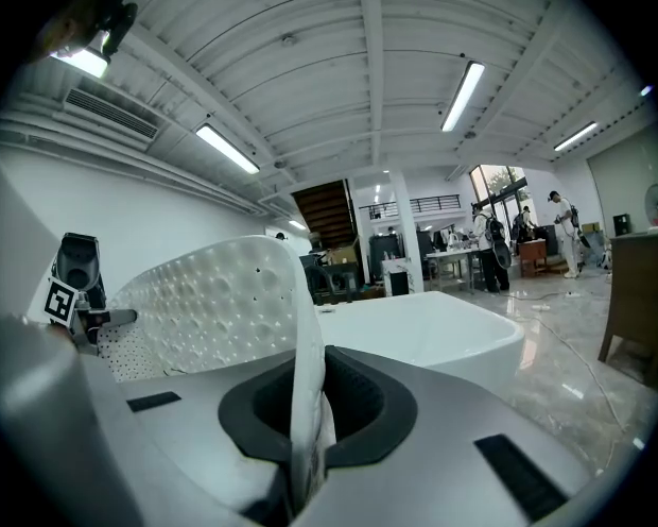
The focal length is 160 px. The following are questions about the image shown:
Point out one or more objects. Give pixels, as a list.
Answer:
- mat (304, 397)

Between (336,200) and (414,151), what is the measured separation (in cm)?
205.9

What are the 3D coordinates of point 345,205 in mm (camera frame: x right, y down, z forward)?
(419, -1477, 3965)

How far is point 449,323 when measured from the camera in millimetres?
482

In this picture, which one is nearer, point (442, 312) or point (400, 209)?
point (442, 312)

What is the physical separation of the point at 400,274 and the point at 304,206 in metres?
2.92

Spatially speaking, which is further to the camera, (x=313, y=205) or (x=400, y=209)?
(x=313, y=205)

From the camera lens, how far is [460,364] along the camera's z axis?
26.7cm

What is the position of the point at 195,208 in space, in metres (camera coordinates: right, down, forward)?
(-2.461, -1.026, 2.395)

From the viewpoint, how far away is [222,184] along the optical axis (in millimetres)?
2471

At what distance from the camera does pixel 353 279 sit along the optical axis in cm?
308.4

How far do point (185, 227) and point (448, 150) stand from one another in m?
5.22

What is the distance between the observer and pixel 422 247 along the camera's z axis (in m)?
2.89

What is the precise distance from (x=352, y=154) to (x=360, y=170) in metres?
0.36

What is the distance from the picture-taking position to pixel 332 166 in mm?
2974

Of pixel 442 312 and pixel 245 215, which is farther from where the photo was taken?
pixel 245 215

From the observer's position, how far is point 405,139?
90.76 inches

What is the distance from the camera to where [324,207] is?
13.192 feet
